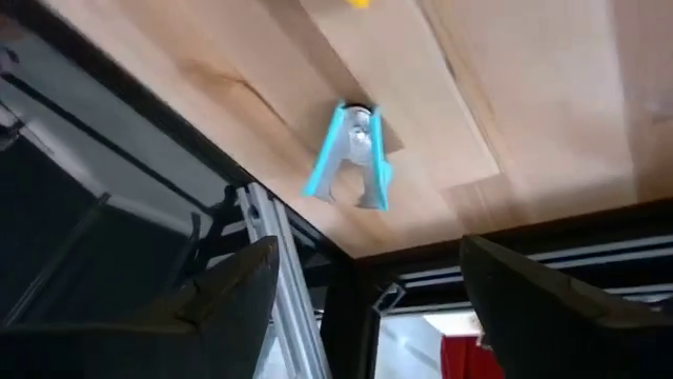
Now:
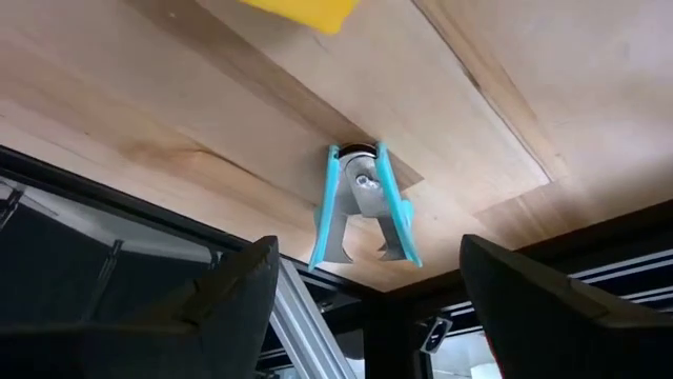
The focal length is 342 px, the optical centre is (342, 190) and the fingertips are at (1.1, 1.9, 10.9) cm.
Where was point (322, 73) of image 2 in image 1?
[346, 37]
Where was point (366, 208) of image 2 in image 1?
[355, 156]
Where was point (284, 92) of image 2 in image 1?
[316, 49]
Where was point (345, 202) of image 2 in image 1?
[340, 149]
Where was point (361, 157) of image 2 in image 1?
[360, 112]
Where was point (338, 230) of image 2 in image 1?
[329, 171]
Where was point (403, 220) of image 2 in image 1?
[381, 176]
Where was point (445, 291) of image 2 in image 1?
[406, 262]
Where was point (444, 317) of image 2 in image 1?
[399, 284]
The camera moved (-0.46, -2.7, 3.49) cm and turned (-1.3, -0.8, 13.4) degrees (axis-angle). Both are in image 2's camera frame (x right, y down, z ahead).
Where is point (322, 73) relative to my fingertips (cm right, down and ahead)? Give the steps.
In image 1: (346, 37)
Lens distortion: small
Corrected for the turn = (346, 37) rotated by (1.3, 0.8, -13.4) degrees = (314, 30)
Disparity in y = 30 - 73 = -43 px
Pixels from centre = 30 - 190 = -160 px
Depth = (focal length × move down - pixels from centre × move ahead) / disparity = (342 × (-2.7) - (-160) × 3.49) / (-43) = (-923.4 - (-558.4)) / (-43) = -365 / (-43) = 8.5 cm
Right of the camera = (x - centre x) × depth / focal length = (322 - 342) × 8.5 / 342 = -0.5 cm
Down from the camera = (y - centre y) × depth / focal length = (73 - 190) × 8.5 / 342 = -2.9 cm
From the fingertips = (right, down, depth) - fingertips = (-0.5, -2.9, 8.5) - (1.1, 1.9, 10.9) = (-1.6, -4.8, -2.4) cm
Between the fingers? no
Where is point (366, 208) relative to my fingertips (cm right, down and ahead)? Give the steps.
In image 1: (355, 156)
Lens distortion: small
Corrected for the turn = (355, 156) rotated by (1.3, 0.8, -13.4) degrees = (351, 146)
Disparity in y = 146 - 208 = -62 px
Pixels from centre = 146 - 190 = -44 px
Depth = (focal length × move down - pixels from centre × move ahead) / disparity = (342 × (-2.7) - (-44) × 3.49) / (-62) = (-923.4 - (-153.56)) / (-62) = -769.84 / (-62) = 12.4 cm
Right of the camera = (x - centre x) × depth / focal length = (366 - 342) × 12.4 / 342 = 0.9 cm
Down from the camera = (y - centre y) × depth / focal length = (208 - 190) × 12.4 / 342 = 0.7 cm
From the fingertips = (right, down, depth) - fingertips = (0.9, 0.7, 12.4) - (1.1, 1.9, 10.9) = (-0.2, -1.2, 1.5) cm
Between the fingers? no
